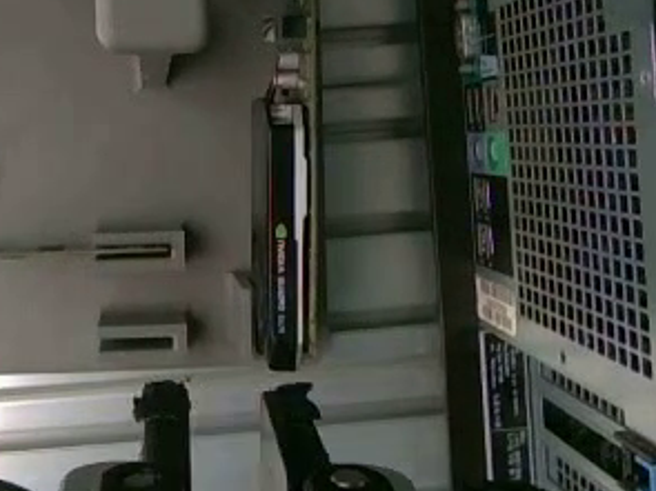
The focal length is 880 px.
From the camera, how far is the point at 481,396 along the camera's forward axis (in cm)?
37.9

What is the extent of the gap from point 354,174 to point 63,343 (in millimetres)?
140

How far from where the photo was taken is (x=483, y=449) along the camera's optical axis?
0.382 m

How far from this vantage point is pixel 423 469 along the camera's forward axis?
0.394 meters

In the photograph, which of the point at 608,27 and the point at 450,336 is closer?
the point at 608,27

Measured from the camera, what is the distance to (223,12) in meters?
0.352

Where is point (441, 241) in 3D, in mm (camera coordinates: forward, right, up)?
(368, 45, 2)

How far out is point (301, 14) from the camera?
286 millimetres

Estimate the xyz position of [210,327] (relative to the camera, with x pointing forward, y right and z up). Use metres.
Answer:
(0.366, -0.049, -0.034)

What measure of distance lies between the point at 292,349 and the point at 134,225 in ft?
0.322

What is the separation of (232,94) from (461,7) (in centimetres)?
9.7

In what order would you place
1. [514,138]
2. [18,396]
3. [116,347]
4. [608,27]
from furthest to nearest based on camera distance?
[18,396]
[116,347]
[514,138]
[608,27]

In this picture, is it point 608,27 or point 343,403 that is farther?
point 343,403

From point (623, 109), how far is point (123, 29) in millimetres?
134

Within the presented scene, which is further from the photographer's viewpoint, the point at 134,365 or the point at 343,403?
the point at 343,403

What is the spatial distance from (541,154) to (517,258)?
1.77 inches

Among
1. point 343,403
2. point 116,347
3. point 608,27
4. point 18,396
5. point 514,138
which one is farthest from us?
point 343,403

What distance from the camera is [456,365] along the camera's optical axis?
375 mm

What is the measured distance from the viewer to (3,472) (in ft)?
1.198

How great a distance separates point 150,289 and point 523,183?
15.2 cm

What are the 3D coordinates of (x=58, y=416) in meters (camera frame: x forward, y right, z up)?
(0.366, -0.113, -0.073)

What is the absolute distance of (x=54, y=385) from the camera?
14.34 inches

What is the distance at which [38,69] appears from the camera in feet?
1.117
